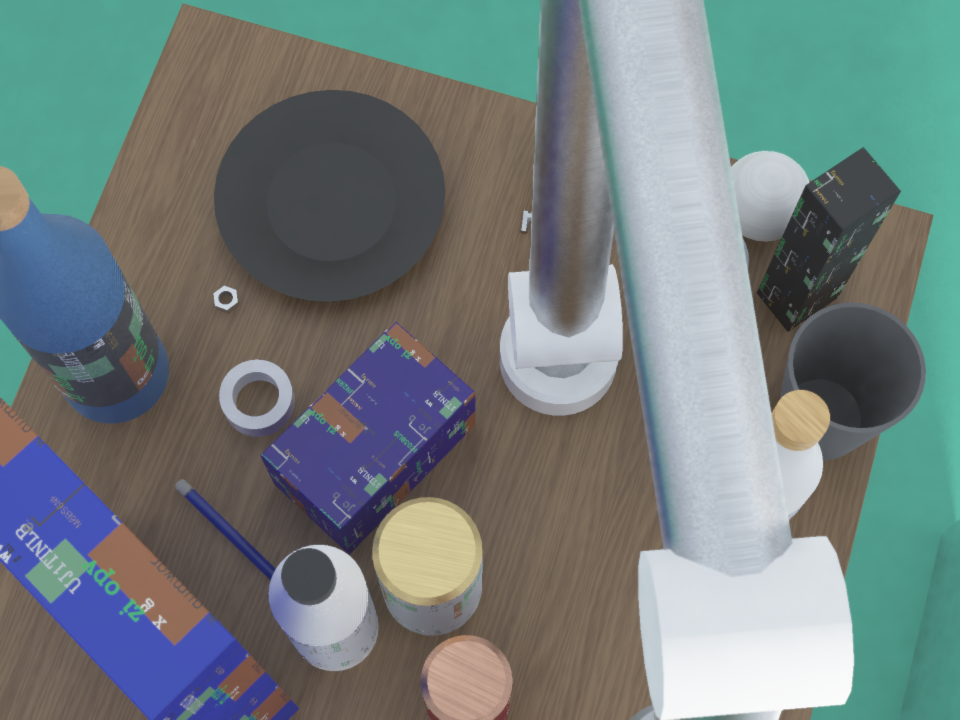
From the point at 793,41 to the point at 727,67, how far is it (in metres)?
0.097

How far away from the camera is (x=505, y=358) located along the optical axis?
1.097 m

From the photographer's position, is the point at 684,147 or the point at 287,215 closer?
the point at 684,147

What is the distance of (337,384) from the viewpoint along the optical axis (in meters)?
1.046

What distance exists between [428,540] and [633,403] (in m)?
0.221

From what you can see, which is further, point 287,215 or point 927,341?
point 927,341

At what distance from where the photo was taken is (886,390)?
106.8 cm

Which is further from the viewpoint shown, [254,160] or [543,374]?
[254,160]

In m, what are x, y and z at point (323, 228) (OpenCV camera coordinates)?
(-0.112, -0.094, 1.160)

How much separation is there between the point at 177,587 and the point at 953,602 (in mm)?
1180

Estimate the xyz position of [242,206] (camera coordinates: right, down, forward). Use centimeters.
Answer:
(-17.0, -11.0, 115.7)

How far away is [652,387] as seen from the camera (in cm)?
59.6

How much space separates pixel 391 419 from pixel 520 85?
1140 millimetres

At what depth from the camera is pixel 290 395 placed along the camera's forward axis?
110.4cm

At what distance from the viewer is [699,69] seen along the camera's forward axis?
0.603 m

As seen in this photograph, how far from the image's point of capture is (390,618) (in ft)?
3.525

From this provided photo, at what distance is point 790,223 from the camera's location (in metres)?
1.027
